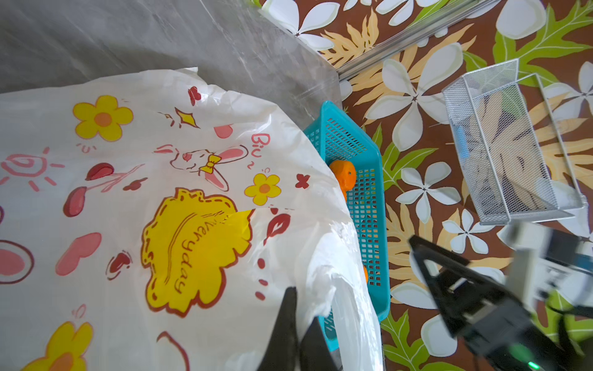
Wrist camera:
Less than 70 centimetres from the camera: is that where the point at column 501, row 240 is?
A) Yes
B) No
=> A)
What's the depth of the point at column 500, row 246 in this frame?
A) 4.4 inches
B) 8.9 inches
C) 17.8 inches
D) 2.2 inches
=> C)
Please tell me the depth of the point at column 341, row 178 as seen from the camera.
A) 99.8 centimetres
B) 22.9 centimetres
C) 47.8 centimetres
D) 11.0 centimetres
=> C)
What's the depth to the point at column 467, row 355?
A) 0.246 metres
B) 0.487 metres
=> B)
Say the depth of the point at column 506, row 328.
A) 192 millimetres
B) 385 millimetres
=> A)
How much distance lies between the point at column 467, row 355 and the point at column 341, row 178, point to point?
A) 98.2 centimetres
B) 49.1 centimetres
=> B)
